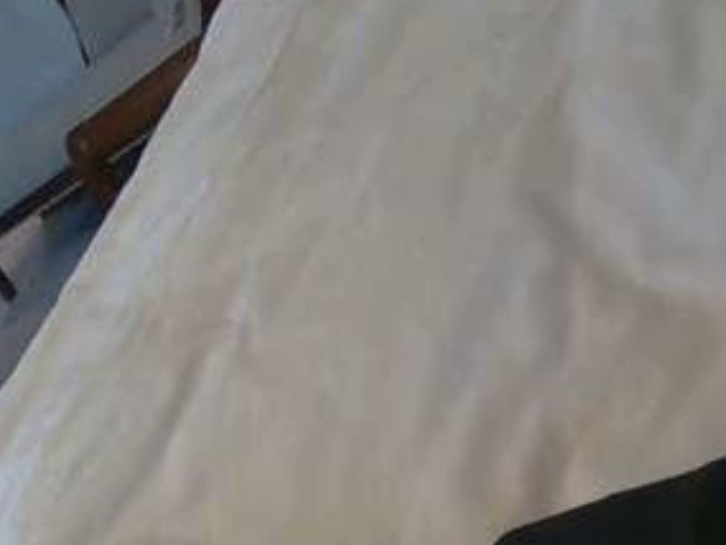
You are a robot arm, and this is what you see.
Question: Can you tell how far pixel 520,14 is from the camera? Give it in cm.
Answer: 72 centimeters or so.

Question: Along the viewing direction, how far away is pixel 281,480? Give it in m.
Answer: About 0.53 meters from the camera.

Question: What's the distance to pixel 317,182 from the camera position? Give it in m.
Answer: Looks like 0.77 meters.

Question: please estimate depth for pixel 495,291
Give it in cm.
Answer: That's 51 centimeters.

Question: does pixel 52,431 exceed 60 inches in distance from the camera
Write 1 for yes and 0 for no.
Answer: 0

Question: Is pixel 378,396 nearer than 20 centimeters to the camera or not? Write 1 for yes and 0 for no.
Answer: 0

